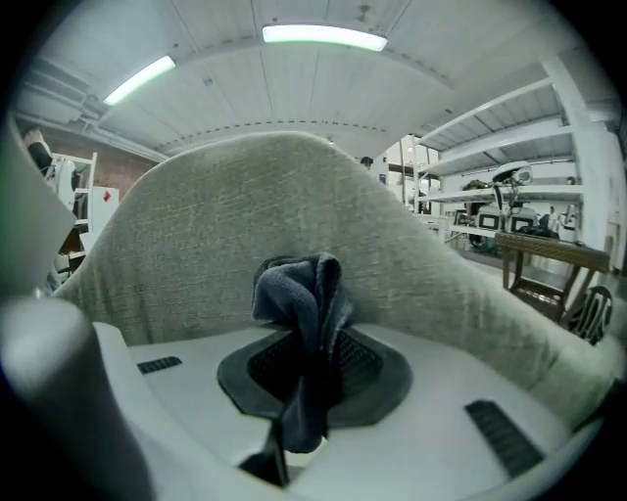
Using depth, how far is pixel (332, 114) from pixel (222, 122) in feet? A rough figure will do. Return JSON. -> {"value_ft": 8}
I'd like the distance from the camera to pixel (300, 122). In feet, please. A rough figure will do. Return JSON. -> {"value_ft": 9}
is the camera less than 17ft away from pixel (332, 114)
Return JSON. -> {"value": true}
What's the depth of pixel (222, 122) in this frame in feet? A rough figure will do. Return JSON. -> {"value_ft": 7}
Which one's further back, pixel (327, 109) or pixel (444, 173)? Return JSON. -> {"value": "pixel (327, 109)"}
